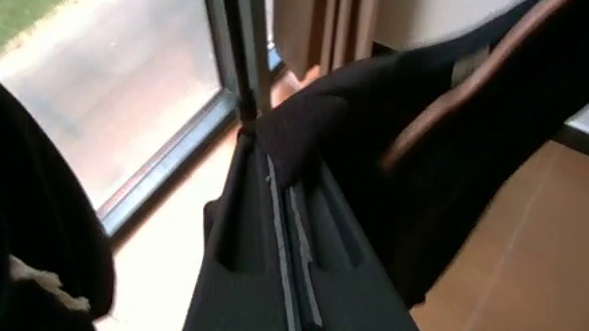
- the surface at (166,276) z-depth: 1.27 m
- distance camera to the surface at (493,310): 1.25 m
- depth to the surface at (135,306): 1.22 m
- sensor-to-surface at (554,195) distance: 1.44 m
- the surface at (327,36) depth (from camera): 1.44 m
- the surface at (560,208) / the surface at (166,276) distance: 1.22 m
